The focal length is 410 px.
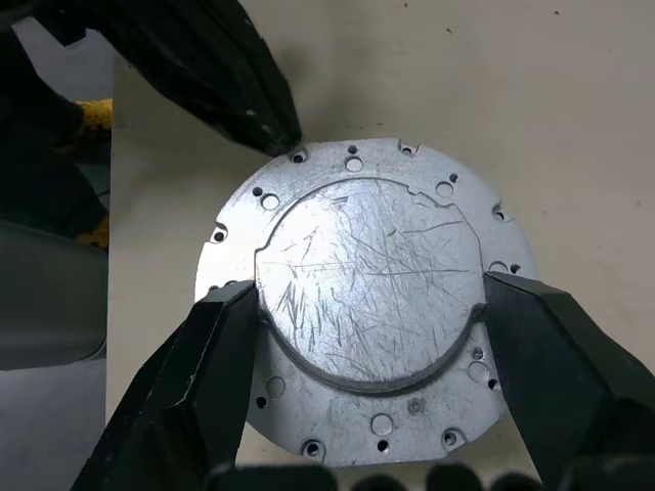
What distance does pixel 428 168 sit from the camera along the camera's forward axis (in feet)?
0.365

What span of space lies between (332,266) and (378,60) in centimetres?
11.7

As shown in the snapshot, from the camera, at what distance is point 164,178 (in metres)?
0.150

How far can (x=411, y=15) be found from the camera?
183 mm

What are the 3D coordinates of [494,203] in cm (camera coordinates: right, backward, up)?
(4.6, -10.9, 1.4)

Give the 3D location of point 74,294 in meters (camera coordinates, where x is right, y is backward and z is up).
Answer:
(-0.167, -0.264, -0.027)

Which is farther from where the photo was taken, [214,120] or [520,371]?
[214,120]

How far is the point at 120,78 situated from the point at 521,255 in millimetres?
164

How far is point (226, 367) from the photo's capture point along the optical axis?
73 mm

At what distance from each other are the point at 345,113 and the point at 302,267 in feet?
0.297

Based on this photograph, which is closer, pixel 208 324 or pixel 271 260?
pixel 208 324

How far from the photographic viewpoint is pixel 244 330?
0.284ft

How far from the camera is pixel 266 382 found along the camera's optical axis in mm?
94

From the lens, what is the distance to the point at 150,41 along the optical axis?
0.099m

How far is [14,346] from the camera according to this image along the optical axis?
0.788 ft

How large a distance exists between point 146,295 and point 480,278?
0.351ft

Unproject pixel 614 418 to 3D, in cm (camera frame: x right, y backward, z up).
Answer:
(4.3, -6.0, -2.5)

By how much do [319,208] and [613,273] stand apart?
0.401 feet

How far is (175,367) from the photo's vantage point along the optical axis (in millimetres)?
65

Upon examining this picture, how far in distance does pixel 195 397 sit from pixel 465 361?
6.2 cm
